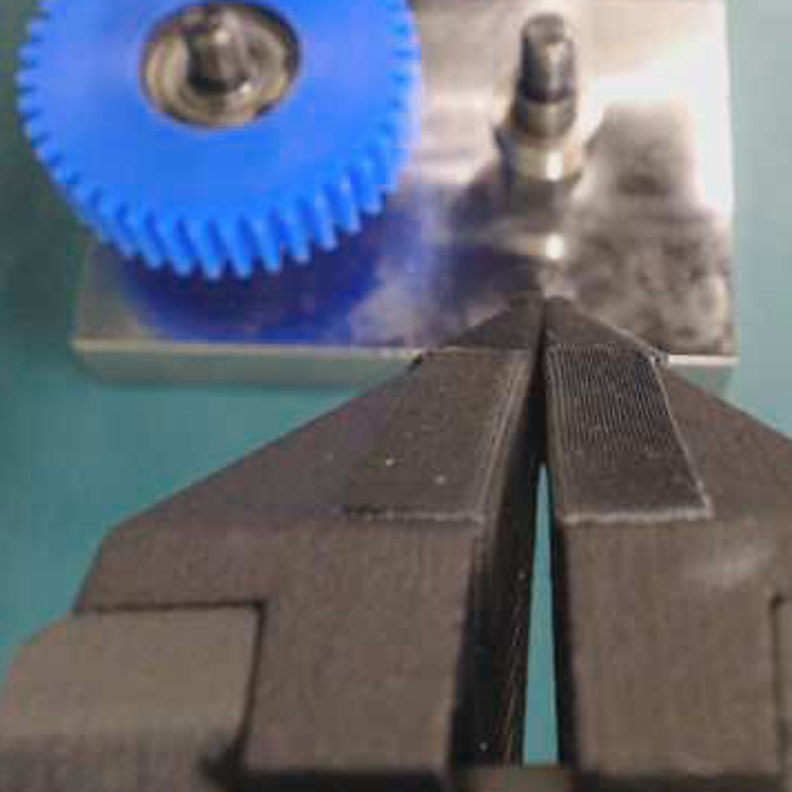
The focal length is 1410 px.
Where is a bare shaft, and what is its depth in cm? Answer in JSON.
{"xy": [544, 67], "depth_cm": 26.9}
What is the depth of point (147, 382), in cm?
32.5
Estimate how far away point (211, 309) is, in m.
0.310
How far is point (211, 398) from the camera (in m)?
0.326
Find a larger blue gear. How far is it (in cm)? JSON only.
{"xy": [222, 92], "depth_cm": 28.0}
